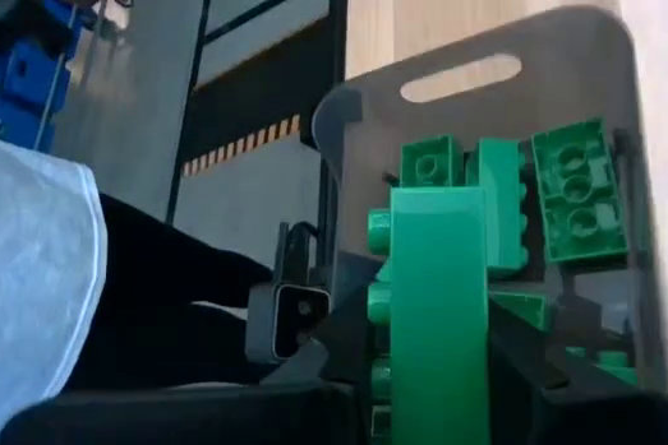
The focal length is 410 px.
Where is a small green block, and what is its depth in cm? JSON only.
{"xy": [431, 167], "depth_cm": 21.2}
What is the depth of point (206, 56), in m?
2.00
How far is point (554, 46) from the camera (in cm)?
16.2
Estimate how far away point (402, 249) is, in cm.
8.2
